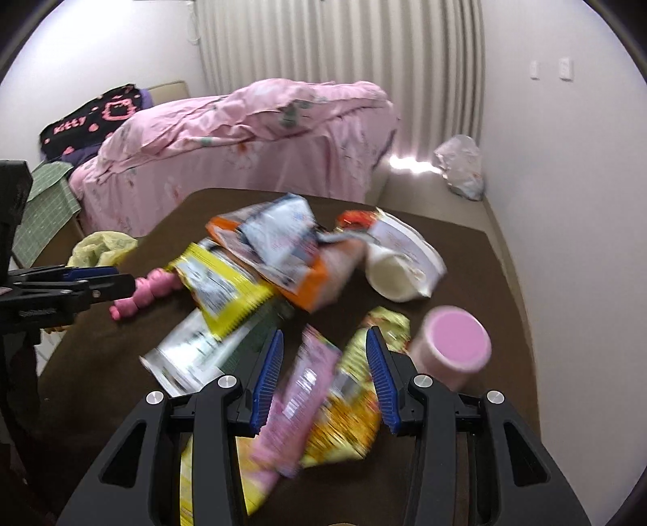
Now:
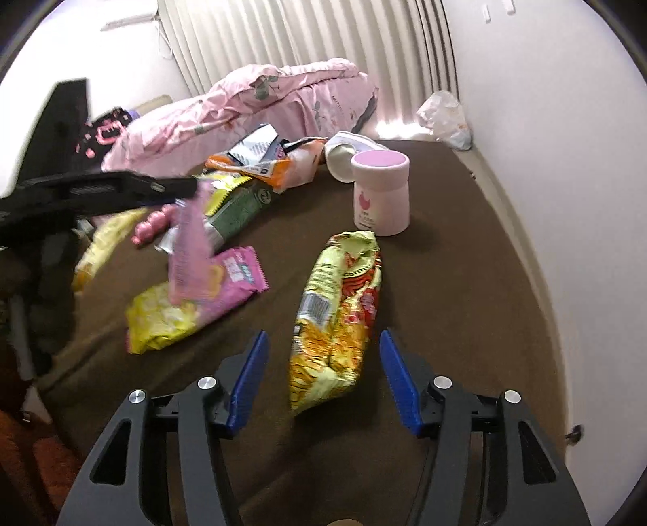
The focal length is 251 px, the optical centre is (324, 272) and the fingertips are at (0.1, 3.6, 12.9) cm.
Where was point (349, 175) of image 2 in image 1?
[395, 293]
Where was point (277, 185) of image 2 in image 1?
[305, 309]
